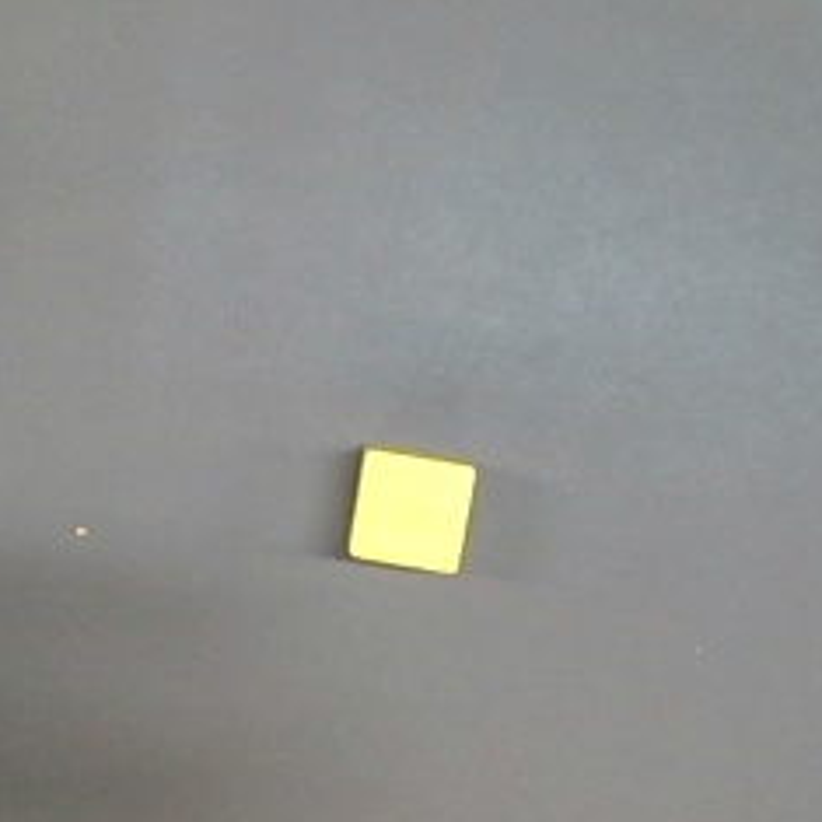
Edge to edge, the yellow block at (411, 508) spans 54 millimetres.
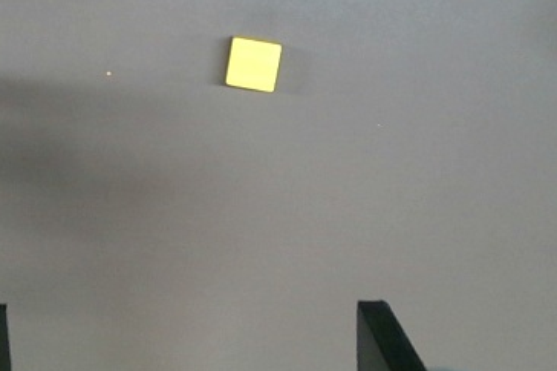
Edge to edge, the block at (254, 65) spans 54 millimetres.
